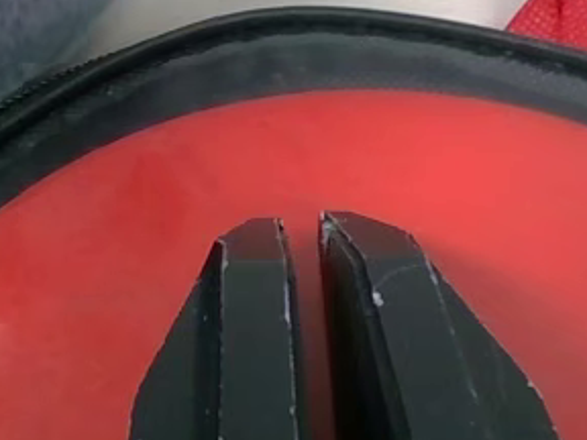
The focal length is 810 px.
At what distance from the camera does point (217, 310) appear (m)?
0.077m.
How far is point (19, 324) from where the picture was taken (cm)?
10.2cm.
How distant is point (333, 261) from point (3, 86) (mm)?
67mm.
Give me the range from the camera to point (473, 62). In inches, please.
5.2in.
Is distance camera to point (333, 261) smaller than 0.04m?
No.
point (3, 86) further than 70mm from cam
Yes.
